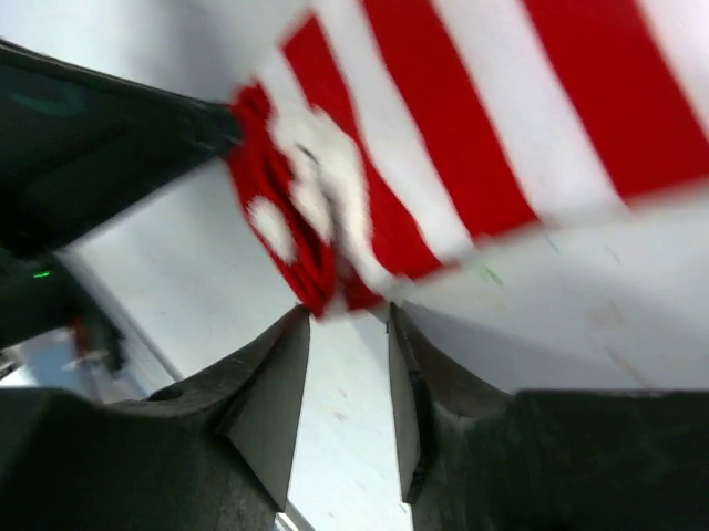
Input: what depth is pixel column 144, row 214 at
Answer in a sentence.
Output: I'd say 25.6 cm.
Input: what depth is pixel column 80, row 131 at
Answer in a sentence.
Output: I'd say 13.1 cm.
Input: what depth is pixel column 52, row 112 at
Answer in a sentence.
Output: I'd say 12.7 cm.
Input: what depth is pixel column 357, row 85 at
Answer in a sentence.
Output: I'd say 11.5 cm.
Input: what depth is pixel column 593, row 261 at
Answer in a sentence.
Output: I'd say 10.3 cm.
